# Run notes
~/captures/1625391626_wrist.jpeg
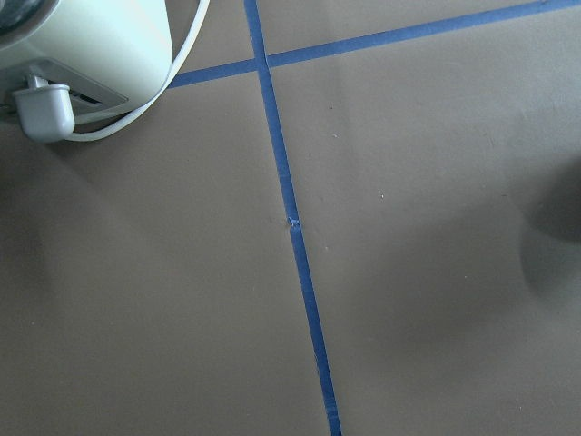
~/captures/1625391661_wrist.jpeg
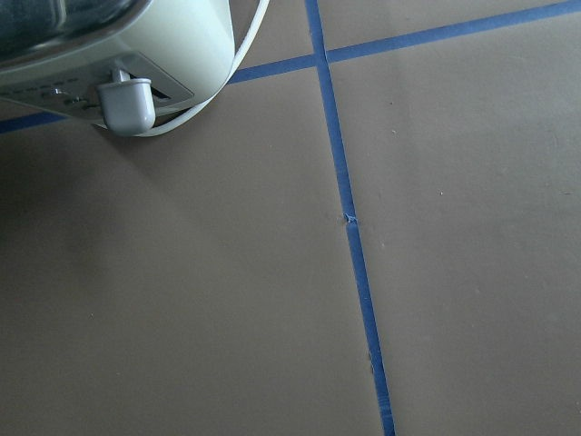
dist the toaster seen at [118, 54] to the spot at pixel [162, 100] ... 9 centimeters
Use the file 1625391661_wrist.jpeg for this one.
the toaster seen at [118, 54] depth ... 19 centimeters
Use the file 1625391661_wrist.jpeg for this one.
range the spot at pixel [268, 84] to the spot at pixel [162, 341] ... 23 centimeters
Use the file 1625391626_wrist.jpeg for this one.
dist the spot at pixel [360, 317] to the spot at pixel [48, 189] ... 28 centimeters
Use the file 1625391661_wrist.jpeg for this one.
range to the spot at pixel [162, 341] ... 36 centimeters
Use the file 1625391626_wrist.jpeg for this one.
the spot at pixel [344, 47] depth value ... 34 centimeters
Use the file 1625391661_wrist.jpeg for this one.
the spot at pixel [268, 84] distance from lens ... 34 centimeters
